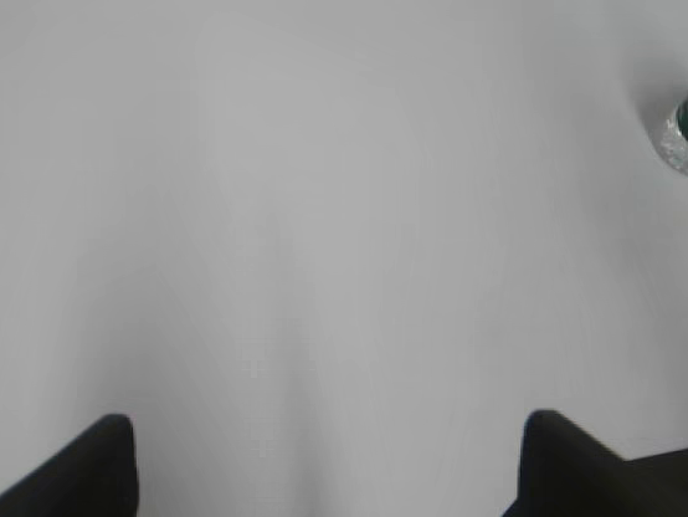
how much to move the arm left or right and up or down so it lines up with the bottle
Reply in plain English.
Move 0.264 m right and 0.015 m up.
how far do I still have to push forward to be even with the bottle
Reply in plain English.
Still 0.359 m.
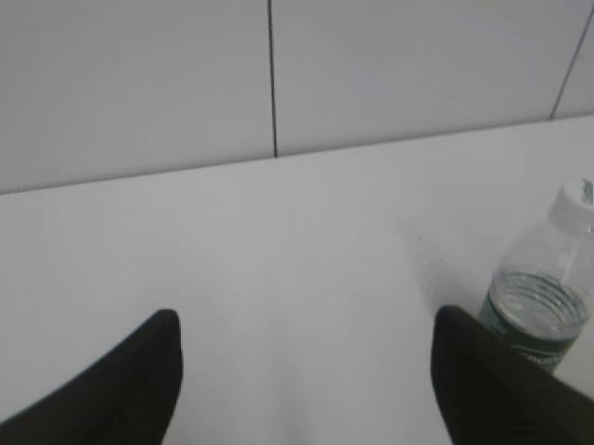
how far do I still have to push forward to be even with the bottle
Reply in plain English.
Still 0.148 m.
